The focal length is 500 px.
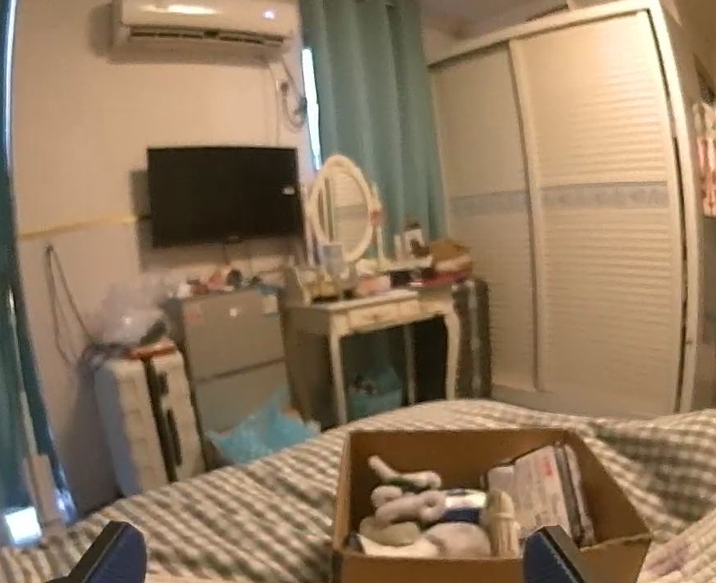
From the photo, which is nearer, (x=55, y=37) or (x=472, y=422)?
(x=472, y=422)

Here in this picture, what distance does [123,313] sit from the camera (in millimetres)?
1664

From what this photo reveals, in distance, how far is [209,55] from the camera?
83.13 inches

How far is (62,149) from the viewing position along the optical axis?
68.51 inches

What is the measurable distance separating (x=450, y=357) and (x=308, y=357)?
72.9 cm

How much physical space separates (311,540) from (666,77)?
229.2 centimetres

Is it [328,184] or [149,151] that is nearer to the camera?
[149,151]

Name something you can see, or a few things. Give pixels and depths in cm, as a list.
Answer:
- cardboard box [419,580]: 25.1 cm

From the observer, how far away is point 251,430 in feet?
4.944

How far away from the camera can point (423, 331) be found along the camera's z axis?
2558 mm

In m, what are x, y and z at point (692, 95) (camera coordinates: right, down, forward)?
(1.572, -1.014, 1.881)

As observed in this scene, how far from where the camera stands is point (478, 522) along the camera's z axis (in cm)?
29.3

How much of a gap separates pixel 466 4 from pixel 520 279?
1828 millimetres

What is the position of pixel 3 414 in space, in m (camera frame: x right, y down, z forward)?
(-1.425, 0.428, 1.614)

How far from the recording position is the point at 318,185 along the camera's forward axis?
2.353 metres

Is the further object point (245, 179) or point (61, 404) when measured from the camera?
point (245, 179)

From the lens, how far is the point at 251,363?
1827 mm

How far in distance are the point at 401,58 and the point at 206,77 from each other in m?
1.191
